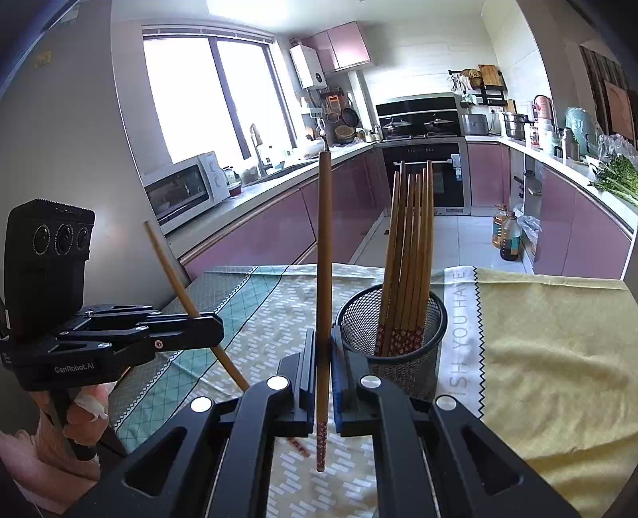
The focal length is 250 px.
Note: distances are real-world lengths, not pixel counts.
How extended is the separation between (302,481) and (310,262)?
1.116 meters

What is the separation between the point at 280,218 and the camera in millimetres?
1038

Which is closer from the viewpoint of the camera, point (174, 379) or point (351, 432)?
point (351, 432)

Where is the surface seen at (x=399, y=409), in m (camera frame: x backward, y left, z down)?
(-0.063, -0.024, 0.040)

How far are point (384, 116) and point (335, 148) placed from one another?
0.697 meters

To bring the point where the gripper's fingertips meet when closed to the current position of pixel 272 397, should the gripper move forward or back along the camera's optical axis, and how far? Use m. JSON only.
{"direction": "back", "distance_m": 0.059}

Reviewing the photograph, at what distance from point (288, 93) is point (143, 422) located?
8.411ft

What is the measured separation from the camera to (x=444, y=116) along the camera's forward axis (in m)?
1.787

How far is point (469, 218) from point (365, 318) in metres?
2.291

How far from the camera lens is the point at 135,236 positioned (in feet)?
1.463

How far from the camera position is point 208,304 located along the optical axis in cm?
45.3

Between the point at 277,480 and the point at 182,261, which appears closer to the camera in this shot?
the point at 277,480

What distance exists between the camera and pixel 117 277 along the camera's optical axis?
1.354ft

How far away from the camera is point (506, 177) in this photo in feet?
5.034

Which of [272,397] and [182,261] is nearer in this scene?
[272,397]

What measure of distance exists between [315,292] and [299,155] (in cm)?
193.6

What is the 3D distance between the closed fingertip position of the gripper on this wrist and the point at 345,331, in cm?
6.9

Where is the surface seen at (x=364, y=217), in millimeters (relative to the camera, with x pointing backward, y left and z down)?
(-1968, -364, -486)

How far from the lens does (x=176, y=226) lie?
2.646ft

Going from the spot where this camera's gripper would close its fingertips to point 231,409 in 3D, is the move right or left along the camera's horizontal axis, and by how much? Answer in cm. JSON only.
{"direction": "left", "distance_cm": 3.2}

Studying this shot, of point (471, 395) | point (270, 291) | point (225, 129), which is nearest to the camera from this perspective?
point (471, 395)

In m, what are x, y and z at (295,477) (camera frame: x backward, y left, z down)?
(-0.162, 0.022, 0.180)

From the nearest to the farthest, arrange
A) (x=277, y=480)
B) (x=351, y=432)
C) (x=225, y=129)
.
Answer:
(x=351, y=432) < (x=277, y=480) < (x=225, y=129)

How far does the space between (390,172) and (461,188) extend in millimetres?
705

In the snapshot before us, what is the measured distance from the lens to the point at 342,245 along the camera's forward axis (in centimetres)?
161.1

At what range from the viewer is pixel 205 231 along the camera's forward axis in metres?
0.718

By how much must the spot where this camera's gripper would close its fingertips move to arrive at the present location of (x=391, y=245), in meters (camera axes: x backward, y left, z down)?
(-0.074, -0.060, -0.063)
